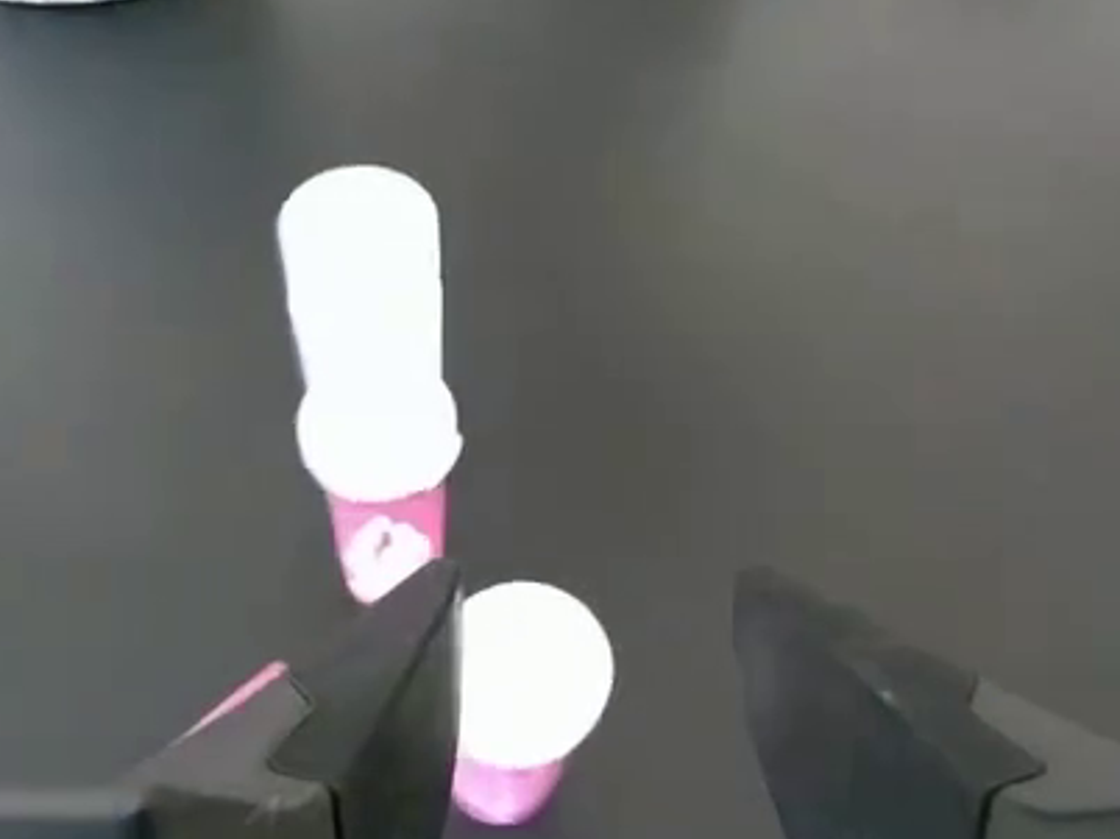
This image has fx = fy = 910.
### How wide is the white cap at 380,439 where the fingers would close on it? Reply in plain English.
Measured across, the white cap at 380,439 comes to 0.019 m.

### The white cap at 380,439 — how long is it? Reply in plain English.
The actual length of the white cap at 380,439 is close to 0.028 m.

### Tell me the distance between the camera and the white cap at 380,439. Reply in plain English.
The picture puts the white cap at 380,439 at a depth of 0.152 m.

